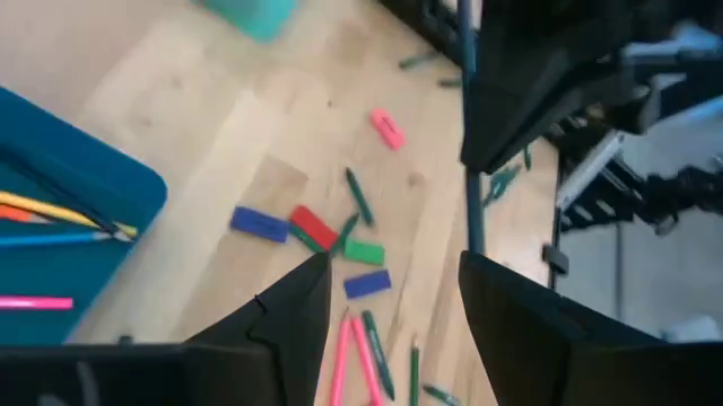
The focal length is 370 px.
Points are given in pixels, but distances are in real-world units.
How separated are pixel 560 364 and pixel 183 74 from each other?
0.375 meters

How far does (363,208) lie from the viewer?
1.293 feet

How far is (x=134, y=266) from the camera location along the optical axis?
27.9cm

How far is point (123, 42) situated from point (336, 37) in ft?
0.744

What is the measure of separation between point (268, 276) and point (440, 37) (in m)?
0.411

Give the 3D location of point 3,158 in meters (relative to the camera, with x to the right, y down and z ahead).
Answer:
(-0.254, -0.034, 0.255)

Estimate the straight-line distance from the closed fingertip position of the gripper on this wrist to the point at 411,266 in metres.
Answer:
0.307

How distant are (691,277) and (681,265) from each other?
12.5cm

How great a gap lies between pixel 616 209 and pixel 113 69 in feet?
2.682

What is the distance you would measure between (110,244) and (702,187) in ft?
2.818

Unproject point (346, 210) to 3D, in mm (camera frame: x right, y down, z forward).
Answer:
(-19, 4, 387)

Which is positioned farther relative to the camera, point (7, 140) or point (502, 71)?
point (7, 140)

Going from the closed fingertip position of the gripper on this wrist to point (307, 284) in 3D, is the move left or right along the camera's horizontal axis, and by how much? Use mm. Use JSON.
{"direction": "left", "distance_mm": 23}

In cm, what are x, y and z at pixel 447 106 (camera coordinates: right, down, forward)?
(11.8, -14.1, 51.5)

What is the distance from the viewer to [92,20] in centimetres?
31.1

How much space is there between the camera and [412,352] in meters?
0.378

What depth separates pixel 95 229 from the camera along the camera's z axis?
0.879ft

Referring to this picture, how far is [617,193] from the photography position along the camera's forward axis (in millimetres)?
674

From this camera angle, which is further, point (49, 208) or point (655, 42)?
point (49, 208)

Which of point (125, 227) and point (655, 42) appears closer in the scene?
point (655, 42)

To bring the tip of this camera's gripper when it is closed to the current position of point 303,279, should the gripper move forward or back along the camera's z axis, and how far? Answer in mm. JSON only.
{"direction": "back", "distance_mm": 25}

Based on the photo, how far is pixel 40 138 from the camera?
25.1cm

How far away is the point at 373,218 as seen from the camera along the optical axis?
400 millimetres

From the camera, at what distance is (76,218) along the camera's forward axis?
261mm

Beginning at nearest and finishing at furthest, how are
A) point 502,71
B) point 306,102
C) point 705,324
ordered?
point 502,71 < point 306,102 < point 705,324

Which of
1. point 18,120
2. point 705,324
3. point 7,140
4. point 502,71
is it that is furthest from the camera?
point 705,324

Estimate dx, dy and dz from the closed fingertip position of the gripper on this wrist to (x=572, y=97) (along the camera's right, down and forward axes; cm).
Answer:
(8.7, -7.0, 6.0)
